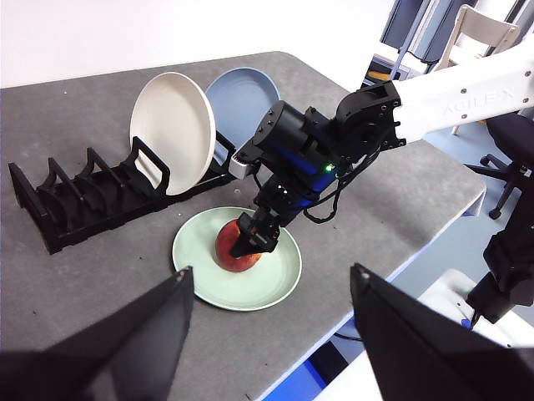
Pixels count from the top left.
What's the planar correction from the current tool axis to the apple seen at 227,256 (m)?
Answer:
To line the gripper up with the apple seen at 227,256 in its own frame, it should move 0.068 metres to the left and 0.200 metres down.
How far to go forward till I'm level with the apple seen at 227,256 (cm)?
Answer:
Along the tool axis, the apple seen at 227,256 sits beyond the tool tip by 38.1 centimetres.
